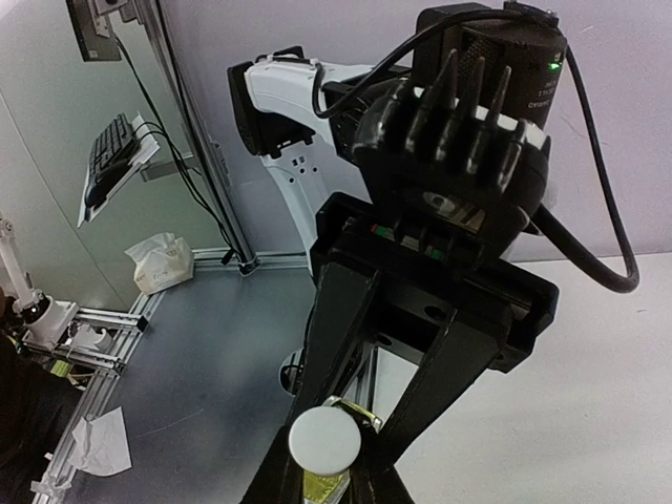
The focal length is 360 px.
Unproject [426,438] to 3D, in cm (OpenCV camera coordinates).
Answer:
(13.9, 26.2, 45.4)

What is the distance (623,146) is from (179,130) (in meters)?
0.838

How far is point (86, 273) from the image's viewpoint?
5.335 feet

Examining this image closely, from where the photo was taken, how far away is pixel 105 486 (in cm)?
44.8

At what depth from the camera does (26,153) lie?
45.79 inches

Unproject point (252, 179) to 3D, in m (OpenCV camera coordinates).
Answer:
(-0.148, -0.145, 0.686)

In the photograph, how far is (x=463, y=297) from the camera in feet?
0.380

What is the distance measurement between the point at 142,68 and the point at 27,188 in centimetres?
127.5

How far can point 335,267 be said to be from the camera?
12.7 cm

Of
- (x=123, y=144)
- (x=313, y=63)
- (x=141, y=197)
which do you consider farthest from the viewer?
(x=141, y=197)

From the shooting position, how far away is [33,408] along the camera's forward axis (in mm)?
638

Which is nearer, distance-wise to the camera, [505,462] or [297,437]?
[297,437]

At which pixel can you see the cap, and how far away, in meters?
[326,439], 0.082 meters

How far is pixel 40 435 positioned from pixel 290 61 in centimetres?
96.7

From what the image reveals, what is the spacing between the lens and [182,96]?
557 millimetres

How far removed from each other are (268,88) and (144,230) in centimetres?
122.2

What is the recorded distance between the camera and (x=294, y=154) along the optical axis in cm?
44.2

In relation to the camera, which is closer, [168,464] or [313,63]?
[313,63]
